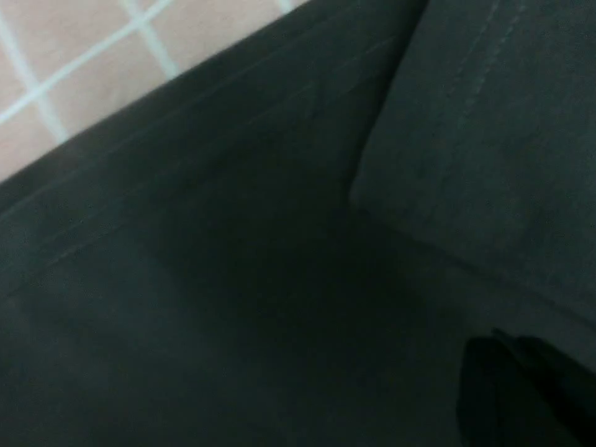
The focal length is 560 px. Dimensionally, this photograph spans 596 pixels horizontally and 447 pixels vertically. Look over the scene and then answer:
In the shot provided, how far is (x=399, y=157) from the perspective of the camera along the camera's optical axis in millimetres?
152

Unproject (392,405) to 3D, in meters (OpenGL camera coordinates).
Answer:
(0.024, -0.046, -0.143)

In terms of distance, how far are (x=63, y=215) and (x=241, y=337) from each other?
6.5 cm

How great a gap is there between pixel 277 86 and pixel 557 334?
0.099 metres

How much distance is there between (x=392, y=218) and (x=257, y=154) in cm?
4.2

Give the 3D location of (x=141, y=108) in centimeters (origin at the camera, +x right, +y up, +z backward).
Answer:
(-4.6, 3.4, -16.7)

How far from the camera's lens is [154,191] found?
0.164 metres

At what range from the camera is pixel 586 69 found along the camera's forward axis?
5.83 inches

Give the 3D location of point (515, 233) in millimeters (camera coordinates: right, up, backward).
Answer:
(56, -2, -145)

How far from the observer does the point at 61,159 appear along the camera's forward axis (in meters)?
0.170

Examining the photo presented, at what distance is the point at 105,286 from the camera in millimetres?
162

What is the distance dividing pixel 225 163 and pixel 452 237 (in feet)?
0.217

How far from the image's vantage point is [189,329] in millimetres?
156

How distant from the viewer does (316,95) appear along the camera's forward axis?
15.9 centimetres

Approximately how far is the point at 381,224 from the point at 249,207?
37mm

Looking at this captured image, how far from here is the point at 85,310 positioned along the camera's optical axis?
0.533ft

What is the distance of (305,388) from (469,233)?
0.194ft

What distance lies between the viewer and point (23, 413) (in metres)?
0.162
